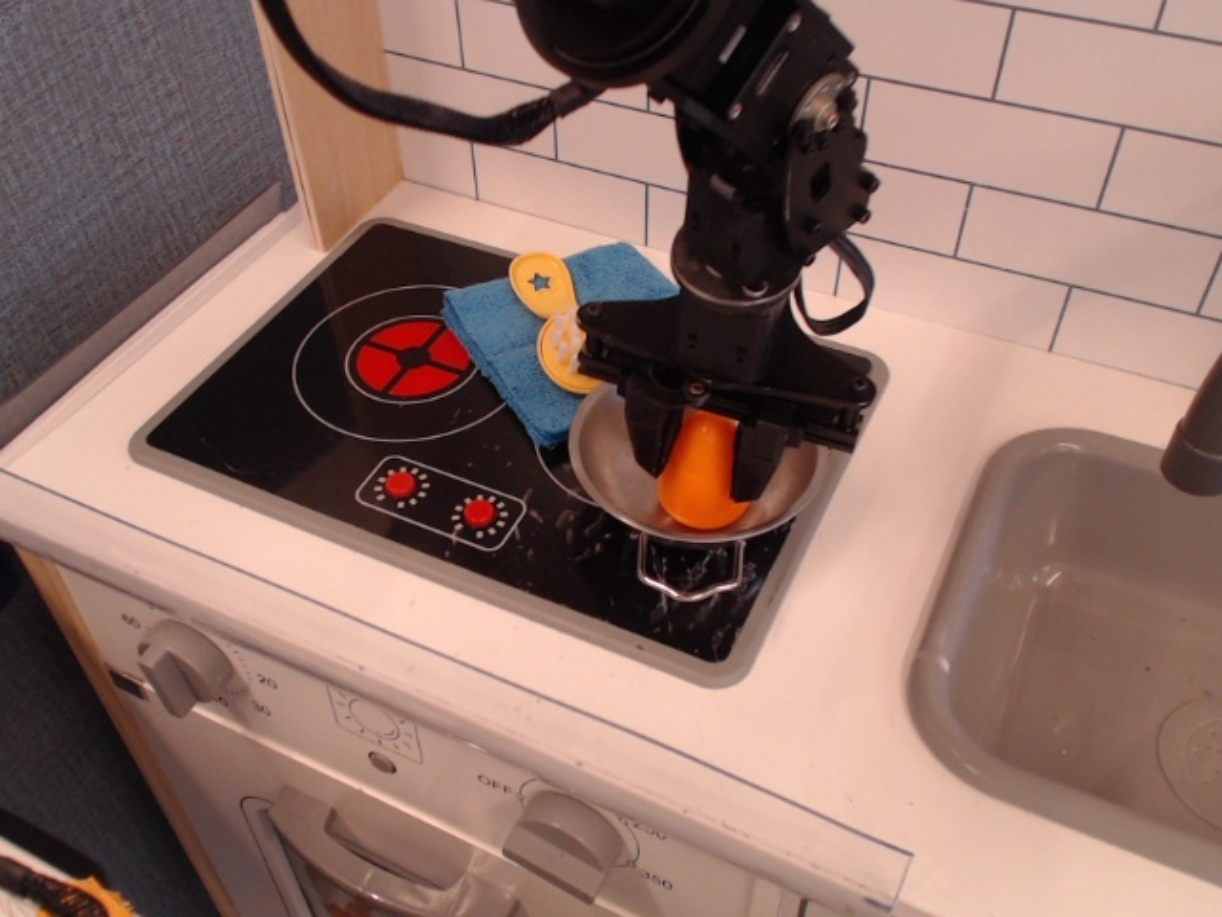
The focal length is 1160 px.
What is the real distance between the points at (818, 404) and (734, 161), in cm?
10.5
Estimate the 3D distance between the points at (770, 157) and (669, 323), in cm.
10.7
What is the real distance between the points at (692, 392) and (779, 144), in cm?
12.7
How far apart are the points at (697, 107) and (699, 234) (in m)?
0.082
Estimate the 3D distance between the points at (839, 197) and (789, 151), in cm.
3.9
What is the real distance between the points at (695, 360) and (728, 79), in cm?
12.7
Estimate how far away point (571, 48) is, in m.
0.226
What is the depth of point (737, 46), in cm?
26.3
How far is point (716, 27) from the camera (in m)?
0.251
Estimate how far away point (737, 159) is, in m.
0.324
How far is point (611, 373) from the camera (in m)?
0.410
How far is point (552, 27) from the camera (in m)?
0.228
